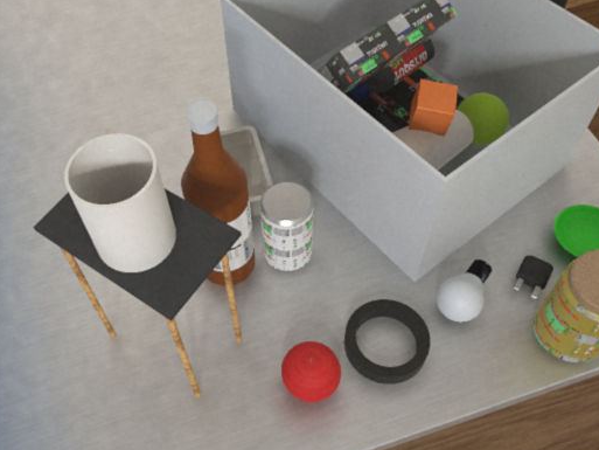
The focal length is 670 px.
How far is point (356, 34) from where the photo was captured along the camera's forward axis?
45.33 inches

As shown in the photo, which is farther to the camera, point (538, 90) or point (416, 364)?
point (538, 90)

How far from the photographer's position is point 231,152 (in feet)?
3.333

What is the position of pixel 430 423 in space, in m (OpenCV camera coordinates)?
(0.150, 0.230, 0.802)

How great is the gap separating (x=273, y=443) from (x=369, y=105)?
0.487 m

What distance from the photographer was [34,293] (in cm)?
88.6

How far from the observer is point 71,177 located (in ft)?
1.797

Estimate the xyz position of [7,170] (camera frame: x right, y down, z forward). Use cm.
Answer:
(-45.3, -8.5, 100.2)

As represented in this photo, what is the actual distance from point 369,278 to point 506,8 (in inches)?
15.80

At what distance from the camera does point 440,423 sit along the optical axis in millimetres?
803

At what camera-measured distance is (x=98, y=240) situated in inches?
22.47

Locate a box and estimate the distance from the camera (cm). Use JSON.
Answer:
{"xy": [388, 42], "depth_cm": 83.9}

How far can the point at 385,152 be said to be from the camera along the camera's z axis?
776 millimetres

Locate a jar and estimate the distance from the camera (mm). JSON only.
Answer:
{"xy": [591, 305], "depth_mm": 740}

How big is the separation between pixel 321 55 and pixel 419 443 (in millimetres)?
921

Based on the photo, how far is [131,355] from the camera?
84.1 centimetres

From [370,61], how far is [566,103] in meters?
0.228
